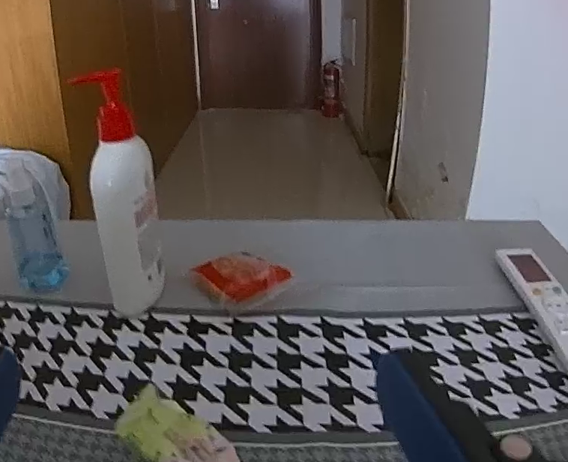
how far is it pixel x=260, y=253 to pixel x=89, y=160
A) 1.304 m
B) 1.954 m
C) 2.928 m
D) 0.870 m
A
closest to cam between pixel x=260, y=253 and pixel x=89, y=160?
A) pixel x=260, y=253
B) pixel x=89, y=160
A
Would pixel x=388, y=280 be more than 0.77 m from the camera in this shot?
A) Yes
B) No
B
what depth is pixel x=195, y=376 at
A) 0.317 m
B) 0.157 m
A
